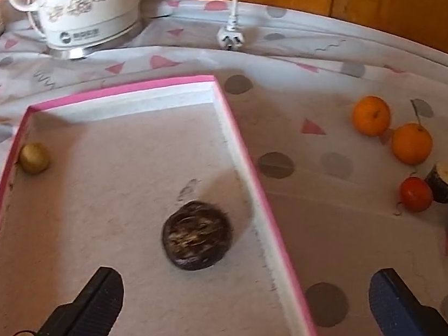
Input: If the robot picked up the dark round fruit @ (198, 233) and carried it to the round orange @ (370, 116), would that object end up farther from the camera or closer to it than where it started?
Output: farther
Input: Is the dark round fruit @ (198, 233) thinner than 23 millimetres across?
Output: nope
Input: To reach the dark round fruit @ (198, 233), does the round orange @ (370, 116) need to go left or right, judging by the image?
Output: left
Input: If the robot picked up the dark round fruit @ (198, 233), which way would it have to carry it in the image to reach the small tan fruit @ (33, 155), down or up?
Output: up
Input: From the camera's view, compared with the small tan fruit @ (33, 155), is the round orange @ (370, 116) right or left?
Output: right
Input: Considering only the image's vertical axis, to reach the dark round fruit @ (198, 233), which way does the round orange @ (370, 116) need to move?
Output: down
